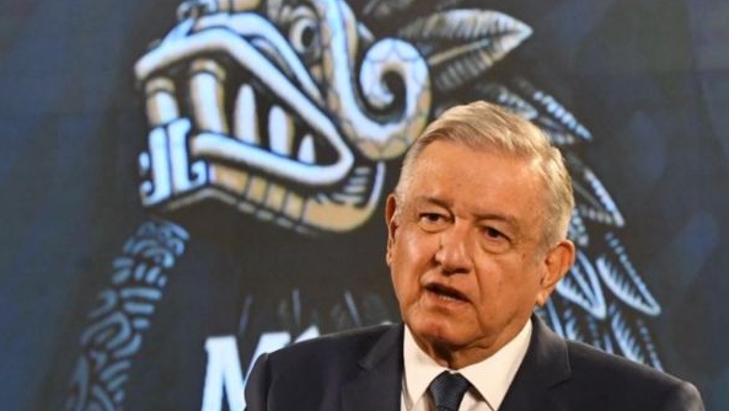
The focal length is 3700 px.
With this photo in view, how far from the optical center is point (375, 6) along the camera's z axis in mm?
8830

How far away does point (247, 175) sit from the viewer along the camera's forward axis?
29.5 ft

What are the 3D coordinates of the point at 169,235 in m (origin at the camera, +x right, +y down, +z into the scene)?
(-0.48, 0.07, 9.01)

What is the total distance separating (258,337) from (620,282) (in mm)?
950

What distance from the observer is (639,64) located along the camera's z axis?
8.46m

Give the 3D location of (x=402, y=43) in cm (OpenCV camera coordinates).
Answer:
(9, -38, 876)

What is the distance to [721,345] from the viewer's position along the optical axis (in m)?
8.23

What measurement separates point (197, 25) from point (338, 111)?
47 cm

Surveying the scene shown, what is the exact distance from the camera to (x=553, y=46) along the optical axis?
8604 mm

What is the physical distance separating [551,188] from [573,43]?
3.09 m

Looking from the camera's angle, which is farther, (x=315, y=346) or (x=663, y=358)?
(x=663, y=358)

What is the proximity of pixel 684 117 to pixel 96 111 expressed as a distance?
162cm

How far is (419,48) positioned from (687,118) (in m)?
0.72

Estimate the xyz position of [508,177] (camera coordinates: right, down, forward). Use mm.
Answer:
(209, -40, 5380)

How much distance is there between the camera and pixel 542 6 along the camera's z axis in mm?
8636

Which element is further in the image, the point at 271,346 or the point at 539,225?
the point at 271,346

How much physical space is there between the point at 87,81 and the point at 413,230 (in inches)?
152

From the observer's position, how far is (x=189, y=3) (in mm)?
9127

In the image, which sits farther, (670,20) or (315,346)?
(670,20)

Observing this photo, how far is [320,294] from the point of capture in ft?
28.9

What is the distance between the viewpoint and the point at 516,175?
5.39m
